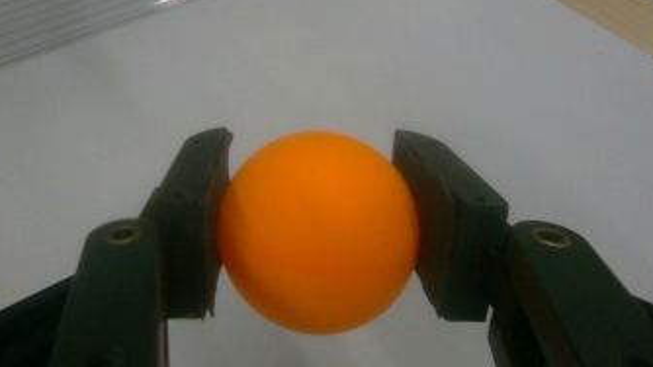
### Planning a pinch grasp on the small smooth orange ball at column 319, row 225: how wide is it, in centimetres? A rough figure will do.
4

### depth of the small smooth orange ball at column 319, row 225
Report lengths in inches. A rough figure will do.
3

